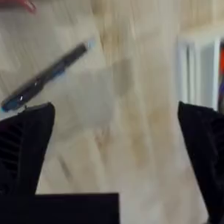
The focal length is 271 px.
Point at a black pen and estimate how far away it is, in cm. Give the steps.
Location: (46, 75)
Endpoints: (2, 112), (88, 39)
Apparent size = √((88 − 2)² + (112 − 39)²) = 113 px
True size ≈ 14.0 cm
Depth = focal length × true size ÷ apparent size = 271 × 14.0 ÷ 113 = 33.6 cm
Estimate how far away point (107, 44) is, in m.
0.361
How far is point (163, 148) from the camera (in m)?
0.484
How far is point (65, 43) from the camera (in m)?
0.337
